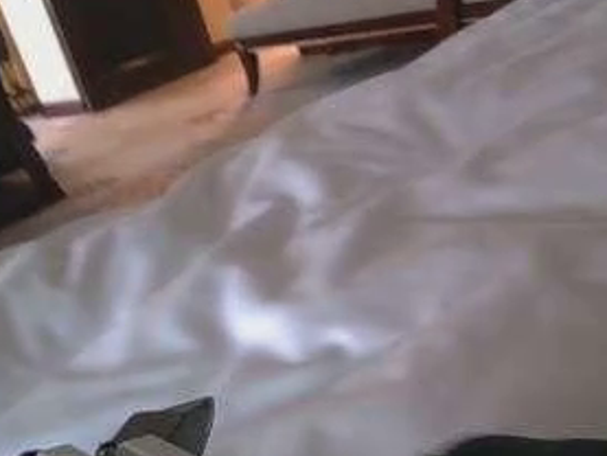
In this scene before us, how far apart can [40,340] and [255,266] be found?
0.417 ft

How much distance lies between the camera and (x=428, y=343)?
314 mm

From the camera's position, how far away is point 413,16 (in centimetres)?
327.3

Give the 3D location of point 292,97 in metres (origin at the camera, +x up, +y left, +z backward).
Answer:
(0.576, 0.040, -3.808)

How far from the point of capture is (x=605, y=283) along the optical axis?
319mm

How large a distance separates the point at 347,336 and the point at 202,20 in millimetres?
5151

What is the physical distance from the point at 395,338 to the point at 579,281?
74 mm

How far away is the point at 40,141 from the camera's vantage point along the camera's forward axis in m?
4.54

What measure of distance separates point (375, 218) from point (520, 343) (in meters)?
0.15

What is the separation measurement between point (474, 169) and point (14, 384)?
261mm

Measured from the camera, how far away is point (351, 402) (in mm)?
297

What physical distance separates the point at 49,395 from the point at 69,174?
3.39 metres

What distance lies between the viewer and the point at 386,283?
36.4 centimetres

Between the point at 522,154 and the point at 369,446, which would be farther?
the point at 522,154

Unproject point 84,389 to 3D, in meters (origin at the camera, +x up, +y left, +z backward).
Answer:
(-0.070, 0.094, -0.382)

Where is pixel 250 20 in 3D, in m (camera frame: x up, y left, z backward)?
(0.935, 0.228, -3.898)

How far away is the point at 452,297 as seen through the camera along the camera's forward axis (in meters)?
0.34

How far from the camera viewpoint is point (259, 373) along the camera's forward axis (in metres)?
0.34

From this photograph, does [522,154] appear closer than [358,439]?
No

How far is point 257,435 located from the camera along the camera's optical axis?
301 mm
